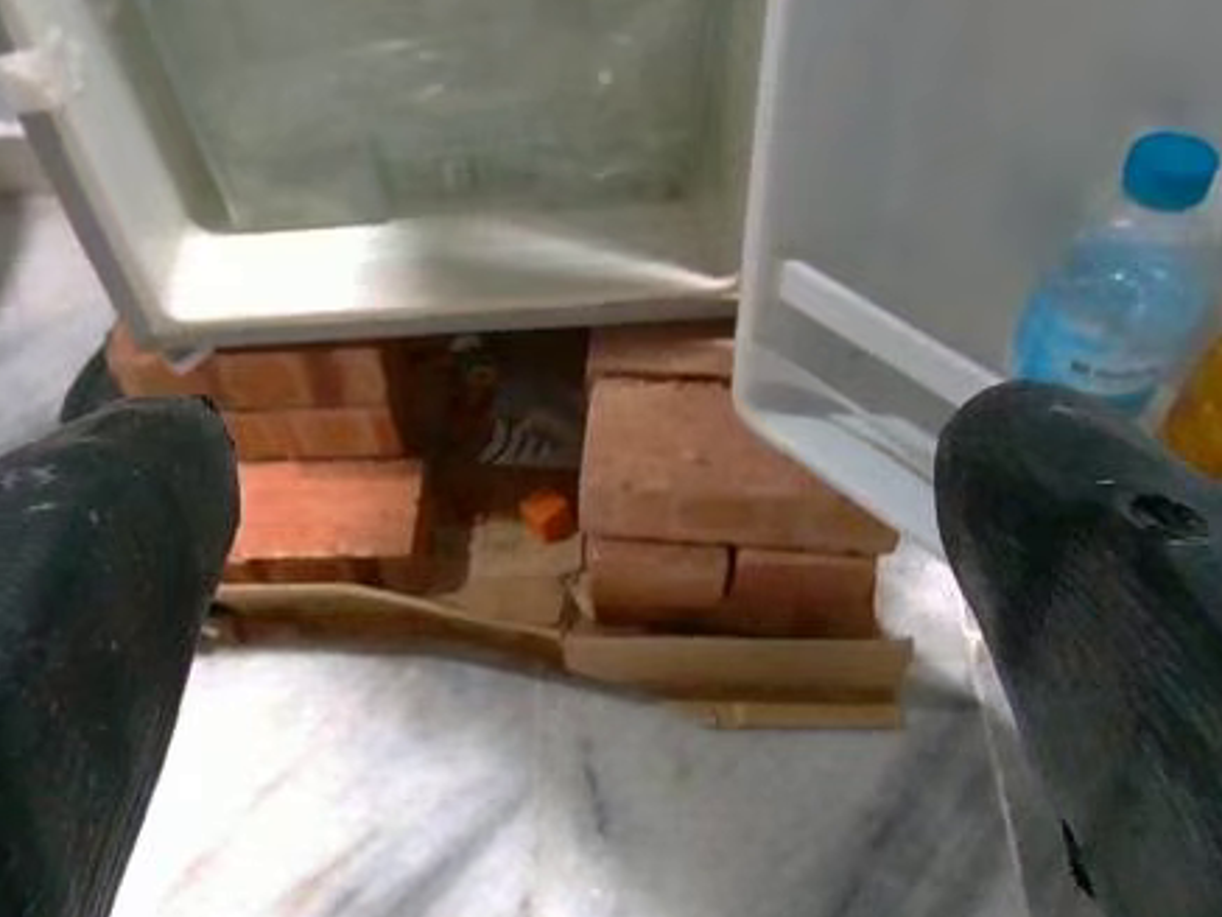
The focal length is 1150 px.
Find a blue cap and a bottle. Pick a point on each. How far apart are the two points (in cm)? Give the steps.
Blue cap: pixel (1170, 169), depth: about 39.1 cm
Bottle: pixel (1114, 317), depth: about 42.7 cm
Offset in the image plane: about 4.9 cm
Depth offset = 42.7 - 39.1 = 3.6 cm
Total distance = sqrt(offset in the image plane^2 + depth offset^2) = sqrt(4.9^2 + 3.6^2) = 6.1 cm
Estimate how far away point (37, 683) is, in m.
0.06
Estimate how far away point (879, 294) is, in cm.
51.1
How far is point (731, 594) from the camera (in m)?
0.78
